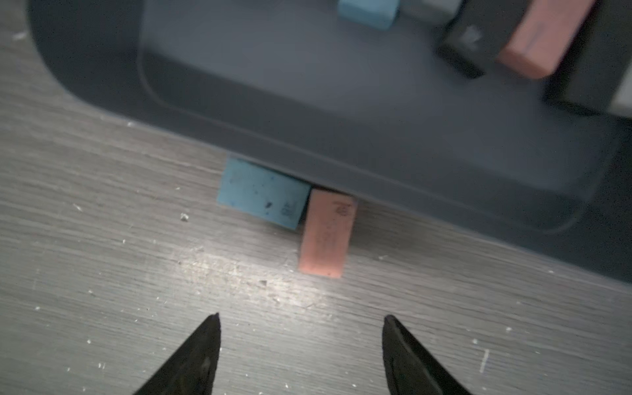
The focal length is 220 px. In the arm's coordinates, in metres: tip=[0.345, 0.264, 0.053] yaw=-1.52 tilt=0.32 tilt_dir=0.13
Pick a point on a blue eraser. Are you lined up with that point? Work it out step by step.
Blue eraser: at (260, 191)
Spot straight below the gripper: (309, 279)
Gap right in the image: about -0.025 m
Gap up in the image: about 0.051 m
Image right, in the arm's axes = (cos(yaw), sin(yaw)) = (cos(-1.52), sin(-1.52)) = (0.051, -0.999)
Image up, in the arm's axes = (-sin(yaw), cos(yaw)) = (0.999, 0.051)
Move = gap right * image right + gap up * image up = -0.025 * (0.051, -0.999) + 0.051 * (0.999, 0.051) = (0.050, 0.028) m
Goal = tip + move = (0.345, 0.264) + (0.050, 0.028) = (0.395, 0.292) m
Length of the move = sqrt(0.050^2 + 0.028^2) = 0.057 m
Lined up (within 0.02 m)? 0.057 >= 0.02, so no
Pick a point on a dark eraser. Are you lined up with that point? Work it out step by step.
Dark eraser: at (479, 32)
Spot straight below the gripper: (309, 279)
Gap right in the image: about 0.075 m
Gap up in the image: about 0.118 m
Image right, in the arm's axes = (cos(yaw), sin(yaw)) = (cos(-1.52), sin(-1.52)) = (0.051, -0.999)
Image up, in the arm's axes = (-sin(yaw), cos(yaw)) = (0.999, 0.051)
Move = gap right * image right + gap up * image up = 0.075 * (0.051, -0.999) + 0.118 * (0.999, 0.051) = (0.122, -0.069) m
Goal = tip + move = (0.345, 0.264) + (0.122, -0.069) = (0.467, 0.195) m
Length of the move = sqrt(0.122^2 + (-0.069)^2) = 0.140 m
Lined up (within 0.02 m)? 0.140 >= 0.02, so no
